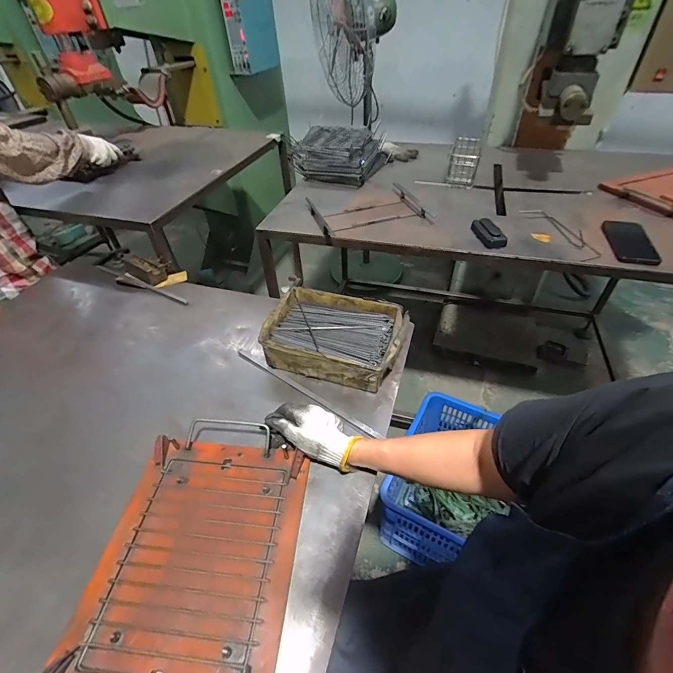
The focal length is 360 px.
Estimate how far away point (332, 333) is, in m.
0.680
